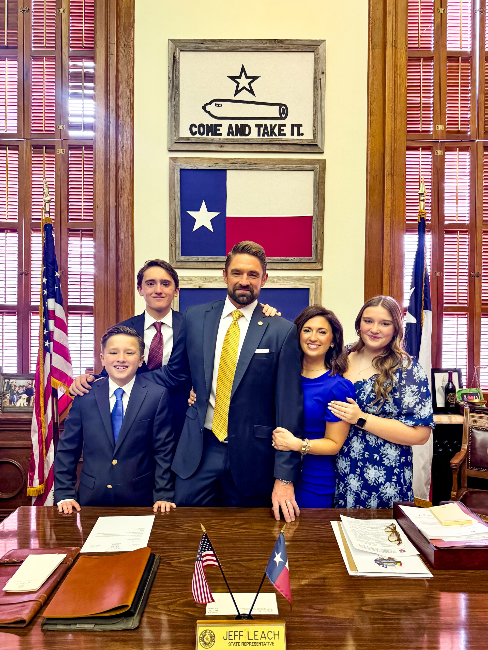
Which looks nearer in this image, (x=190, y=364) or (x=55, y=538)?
(x=55, y=538)

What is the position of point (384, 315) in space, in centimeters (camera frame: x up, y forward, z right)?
(5, 214, 70)

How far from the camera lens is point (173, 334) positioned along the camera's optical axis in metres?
2.47

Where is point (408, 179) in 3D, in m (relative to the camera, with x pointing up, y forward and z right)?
(1.17, 3.48, 1.32)

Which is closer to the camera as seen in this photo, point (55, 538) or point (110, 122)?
point (55, 538)

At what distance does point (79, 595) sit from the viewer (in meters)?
1.17

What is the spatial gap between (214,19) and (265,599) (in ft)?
12.1

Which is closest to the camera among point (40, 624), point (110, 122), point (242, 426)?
point (40, 624)

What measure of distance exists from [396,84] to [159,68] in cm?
179

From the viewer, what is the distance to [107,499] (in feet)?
6.44

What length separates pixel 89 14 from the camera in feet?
11.2

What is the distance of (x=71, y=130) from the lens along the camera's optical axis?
3438 mm

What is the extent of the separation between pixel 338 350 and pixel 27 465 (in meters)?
2.48

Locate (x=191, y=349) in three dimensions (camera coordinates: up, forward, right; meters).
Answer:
(-0.12, 2.11, -0.26)

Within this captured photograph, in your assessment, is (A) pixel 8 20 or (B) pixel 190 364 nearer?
(B) pixel 190 364

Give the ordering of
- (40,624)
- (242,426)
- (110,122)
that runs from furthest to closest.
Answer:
(110,122)
(242,426)
(40,624)

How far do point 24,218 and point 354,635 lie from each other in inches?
140

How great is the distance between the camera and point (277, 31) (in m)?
3.25

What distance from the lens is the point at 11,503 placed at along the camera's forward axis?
3172 mm

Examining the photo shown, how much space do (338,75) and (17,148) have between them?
2.59 metres

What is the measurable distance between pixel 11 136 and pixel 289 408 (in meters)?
3.21

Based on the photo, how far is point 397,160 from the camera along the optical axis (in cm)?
333

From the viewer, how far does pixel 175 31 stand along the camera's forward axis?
323 centimetres
